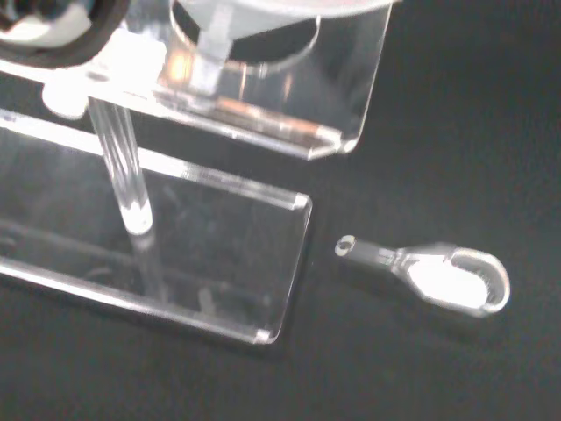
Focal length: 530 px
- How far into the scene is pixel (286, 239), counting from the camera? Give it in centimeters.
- 33.6 cm
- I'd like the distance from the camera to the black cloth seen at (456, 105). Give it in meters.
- 0.404 m
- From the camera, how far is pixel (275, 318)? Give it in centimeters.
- 31.3 cm
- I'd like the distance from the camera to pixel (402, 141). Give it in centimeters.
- 38.3 cm
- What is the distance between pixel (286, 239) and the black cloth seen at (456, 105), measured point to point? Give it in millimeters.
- 174 mm
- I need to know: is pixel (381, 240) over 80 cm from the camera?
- no
